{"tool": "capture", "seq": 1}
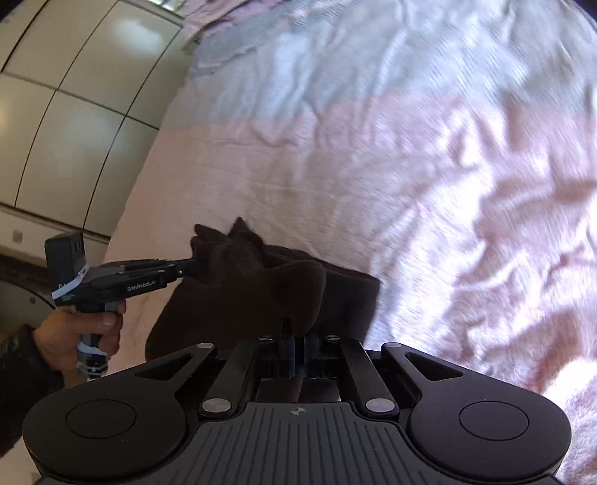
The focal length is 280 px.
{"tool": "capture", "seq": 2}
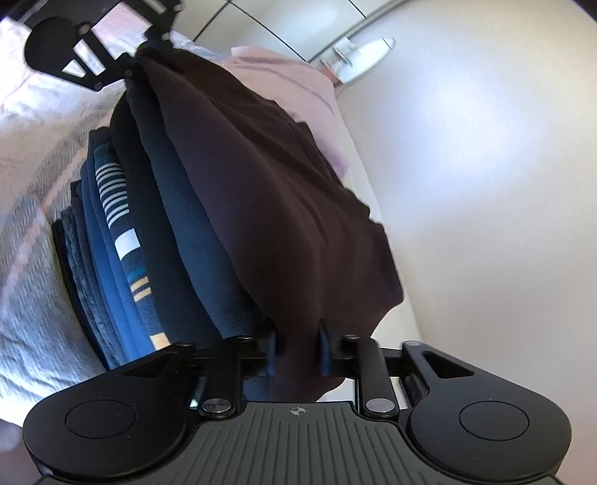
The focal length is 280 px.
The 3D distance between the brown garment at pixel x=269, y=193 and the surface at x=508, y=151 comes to 0.754 m.
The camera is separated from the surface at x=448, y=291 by 0.583 m.
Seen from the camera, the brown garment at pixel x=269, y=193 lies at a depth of 0.124 m.
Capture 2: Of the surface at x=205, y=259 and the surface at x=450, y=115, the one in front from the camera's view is the surface at x=205, y=259.
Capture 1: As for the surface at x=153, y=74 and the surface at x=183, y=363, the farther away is the surface at x=153, y=74.
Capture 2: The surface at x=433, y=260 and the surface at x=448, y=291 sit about 0.094 m from each other.
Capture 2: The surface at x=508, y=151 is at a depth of 0.551 m.
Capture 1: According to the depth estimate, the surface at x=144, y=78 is 1.320 m from the camera.
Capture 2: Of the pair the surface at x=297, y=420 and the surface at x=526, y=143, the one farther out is the surface at x=526, y=143.
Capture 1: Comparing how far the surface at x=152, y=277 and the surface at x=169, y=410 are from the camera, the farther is the surface at x=152, y=277.
